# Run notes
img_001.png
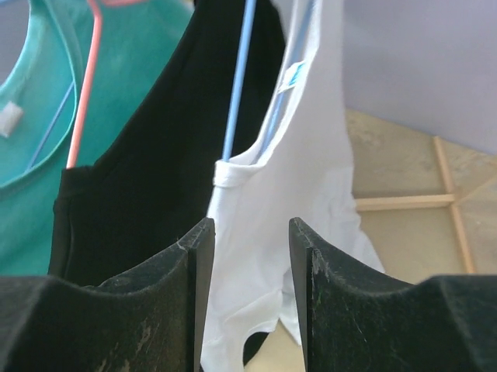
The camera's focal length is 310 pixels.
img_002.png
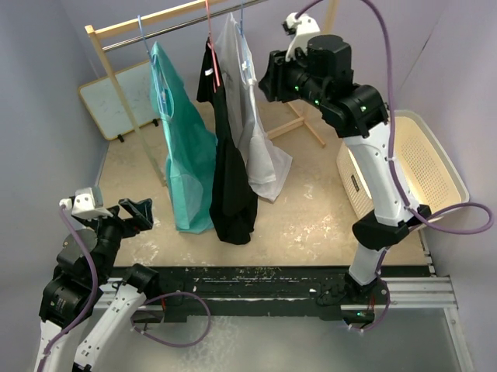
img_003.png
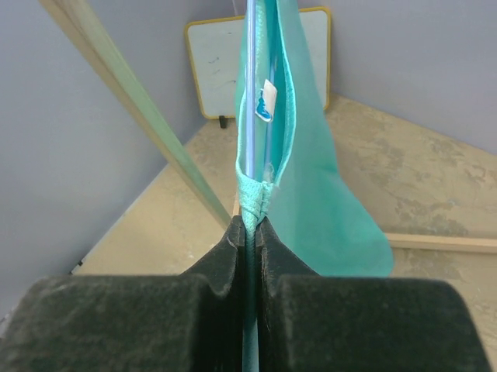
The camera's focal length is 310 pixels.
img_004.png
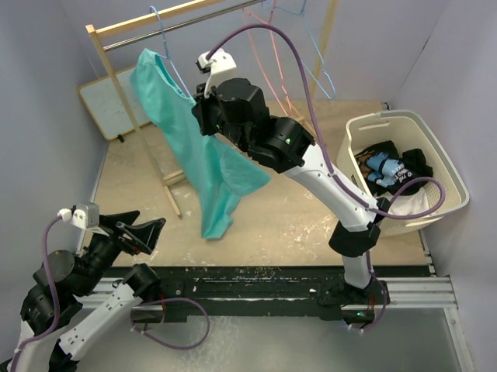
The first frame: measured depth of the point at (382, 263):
0.553 m
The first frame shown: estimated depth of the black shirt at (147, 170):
0.230 m
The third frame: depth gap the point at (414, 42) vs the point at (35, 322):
0.509 m
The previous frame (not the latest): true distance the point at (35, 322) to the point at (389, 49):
0.679 m
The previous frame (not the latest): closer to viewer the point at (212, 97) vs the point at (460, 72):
the point at (460, 72)
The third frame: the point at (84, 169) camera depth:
0.588 m
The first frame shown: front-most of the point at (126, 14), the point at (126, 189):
the point at (126, 189)
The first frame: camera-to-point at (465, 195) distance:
0.504 m
